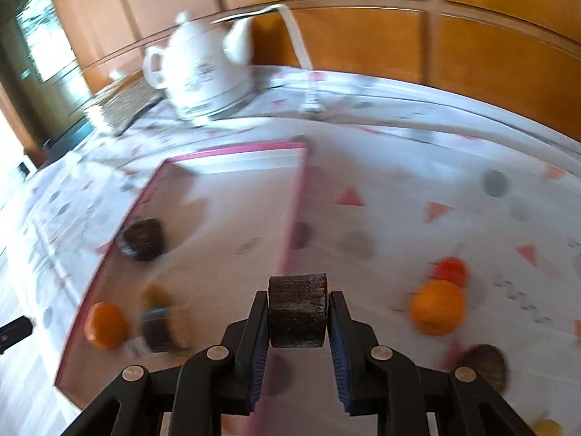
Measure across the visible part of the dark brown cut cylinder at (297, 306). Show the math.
Physical size ≈ 3.1 cm
Opposite edges: (297, 275), (297, 347)
Apparent size = 347 − 275 = 72 px
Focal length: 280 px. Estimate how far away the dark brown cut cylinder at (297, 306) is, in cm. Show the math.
Distance from the camera = focal length × physical size / apparent size = 280 × 3.1 / 72 = 12.1 cm
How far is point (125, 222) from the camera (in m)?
0.259
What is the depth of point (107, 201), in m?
0.351
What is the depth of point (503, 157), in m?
0.234
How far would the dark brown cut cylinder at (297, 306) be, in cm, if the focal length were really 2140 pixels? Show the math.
Distance from the camera = focal length × physical size / apparent size = 2140 × 3.1 / 72 = 92.1 cm
